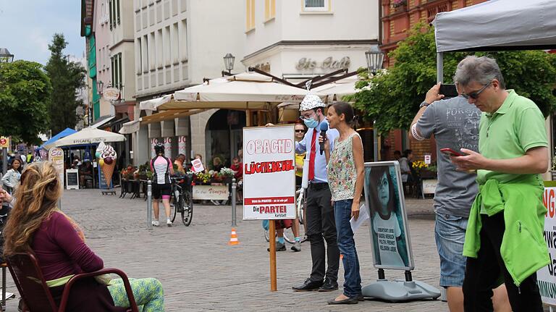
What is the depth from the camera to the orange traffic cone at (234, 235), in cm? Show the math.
Opposite edges: (235, 227), (231, 244)
Physical size across the line of sight ≈ 28.0 cm
Apparent size = √((235 - 231)² + (244 - 227)²) = 17 px
Focal length ≈ 1050 px
Distance from the camera = focal length × physical size / apparent size = 1050 × 28.0 / 17 = 1729.4 cm
